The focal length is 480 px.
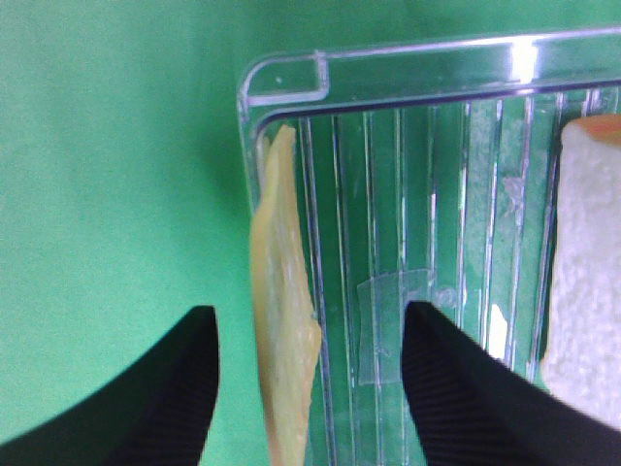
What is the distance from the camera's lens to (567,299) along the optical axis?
17.4 centimetres

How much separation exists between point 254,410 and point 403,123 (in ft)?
0.429

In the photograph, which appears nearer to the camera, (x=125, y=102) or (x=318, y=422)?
(x=125, y=102)

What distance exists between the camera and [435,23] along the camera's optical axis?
155mm

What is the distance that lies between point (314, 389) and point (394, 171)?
0.317 feet

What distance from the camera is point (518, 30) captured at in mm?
158

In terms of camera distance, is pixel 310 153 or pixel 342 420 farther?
pixel 342 420

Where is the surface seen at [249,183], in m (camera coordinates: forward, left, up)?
(0.167, 0.021, 0.010)

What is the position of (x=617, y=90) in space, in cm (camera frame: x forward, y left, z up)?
(16.6, -10.6, 4.2)

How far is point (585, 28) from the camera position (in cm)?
15.9

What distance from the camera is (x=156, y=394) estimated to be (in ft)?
0.257

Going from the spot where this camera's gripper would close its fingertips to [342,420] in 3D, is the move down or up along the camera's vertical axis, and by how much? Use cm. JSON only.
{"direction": "down", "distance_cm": 5.8}

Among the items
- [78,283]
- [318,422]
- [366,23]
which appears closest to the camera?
[366,23]

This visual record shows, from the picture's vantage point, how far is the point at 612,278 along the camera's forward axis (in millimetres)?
150

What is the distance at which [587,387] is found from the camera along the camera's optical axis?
0.171 m

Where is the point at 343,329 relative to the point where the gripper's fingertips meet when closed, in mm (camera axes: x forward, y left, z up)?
(70, -14, -15)

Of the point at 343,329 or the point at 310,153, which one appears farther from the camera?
the point at 343,329

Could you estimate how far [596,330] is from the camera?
0.529 ft

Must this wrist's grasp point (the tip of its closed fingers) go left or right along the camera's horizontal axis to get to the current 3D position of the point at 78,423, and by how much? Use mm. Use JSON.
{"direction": "left", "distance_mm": 33}

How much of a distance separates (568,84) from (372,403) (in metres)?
0.144

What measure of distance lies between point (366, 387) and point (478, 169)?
101 mm

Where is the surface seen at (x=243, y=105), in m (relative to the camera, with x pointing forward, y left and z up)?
(0.158, 0.022, 0.035)

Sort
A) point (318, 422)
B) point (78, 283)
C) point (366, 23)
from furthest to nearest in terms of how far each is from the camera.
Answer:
point (318, 422), point (78, 283), point (366, 23)

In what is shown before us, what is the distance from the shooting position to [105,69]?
0.495ft

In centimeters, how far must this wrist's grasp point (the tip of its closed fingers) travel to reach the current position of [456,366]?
4.3
